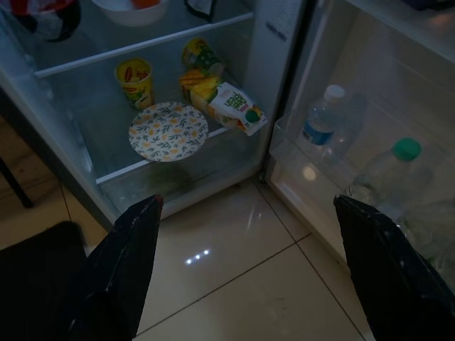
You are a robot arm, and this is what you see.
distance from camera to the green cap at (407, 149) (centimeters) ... 37.7
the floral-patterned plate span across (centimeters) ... 14.9
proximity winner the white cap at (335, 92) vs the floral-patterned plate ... white cap
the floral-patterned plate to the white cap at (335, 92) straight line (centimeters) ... 30.3
